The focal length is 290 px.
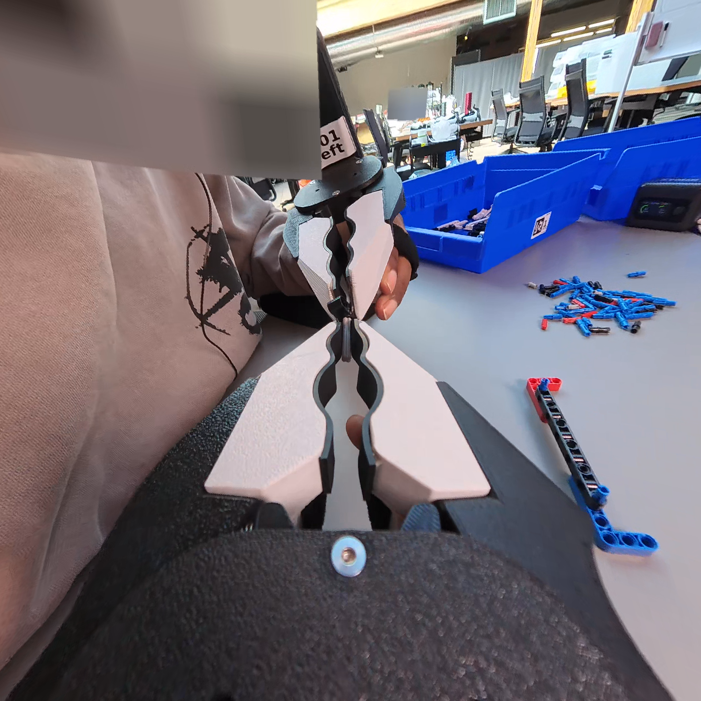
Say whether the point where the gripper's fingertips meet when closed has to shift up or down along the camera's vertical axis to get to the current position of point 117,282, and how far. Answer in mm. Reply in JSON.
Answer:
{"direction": "up", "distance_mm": 34}

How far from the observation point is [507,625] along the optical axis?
42 millimetres

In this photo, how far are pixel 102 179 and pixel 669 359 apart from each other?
1.489 feet

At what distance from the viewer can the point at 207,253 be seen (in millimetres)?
297

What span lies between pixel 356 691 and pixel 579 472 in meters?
0.180

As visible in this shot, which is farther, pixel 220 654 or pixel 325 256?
pixel 325 256

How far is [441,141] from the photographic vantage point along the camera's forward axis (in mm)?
2231

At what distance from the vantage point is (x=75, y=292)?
0.176 metres

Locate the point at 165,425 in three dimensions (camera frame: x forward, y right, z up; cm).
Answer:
(22.7, -14.3, -5.8)

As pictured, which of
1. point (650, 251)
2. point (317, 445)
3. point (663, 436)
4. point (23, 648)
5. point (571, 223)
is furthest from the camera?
point (571, 223)

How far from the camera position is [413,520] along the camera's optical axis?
0.058 m

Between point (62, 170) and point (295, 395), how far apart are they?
21.3cm

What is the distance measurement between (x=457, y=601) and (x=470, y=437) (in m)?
0.038

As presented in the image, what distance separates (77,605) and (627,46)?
4655mm

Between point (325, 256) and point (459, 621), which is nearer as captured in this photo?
point (459, 621)

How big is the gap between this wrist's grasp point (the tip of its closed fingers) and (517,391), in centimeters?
16.6

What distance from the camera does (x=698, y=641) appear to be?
120mm

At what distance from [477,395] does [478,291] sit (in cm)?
18.2

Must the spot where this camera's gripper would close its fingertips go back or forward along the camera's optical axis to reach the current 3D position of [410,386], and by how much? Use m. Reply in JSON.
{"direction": "back", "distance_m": 0.060}

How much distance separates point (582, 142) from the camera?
575mm

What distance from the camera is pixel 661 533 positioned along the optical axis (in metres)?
0.149

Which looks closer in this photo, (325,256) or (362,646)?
(362,646)

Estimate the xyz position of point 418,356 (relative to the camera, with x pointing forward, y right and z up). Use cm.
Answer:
(29.2, 6.7, -0.6)

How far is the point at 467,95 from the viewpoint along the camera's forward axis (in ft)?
9.365

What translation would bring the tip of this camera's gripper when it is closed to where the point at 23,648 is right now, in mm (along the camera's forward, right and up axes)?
(2, -171, -171)

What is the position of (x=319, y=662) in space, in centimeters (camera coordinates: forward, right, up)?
(3.9, -0.4, -4.1)

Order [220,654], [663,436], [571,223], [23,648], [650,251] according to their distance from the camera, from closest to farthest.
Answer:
1. [220,654]
2. [23,648]
3. [663,436]
4. [650,251]
5. [571,223]
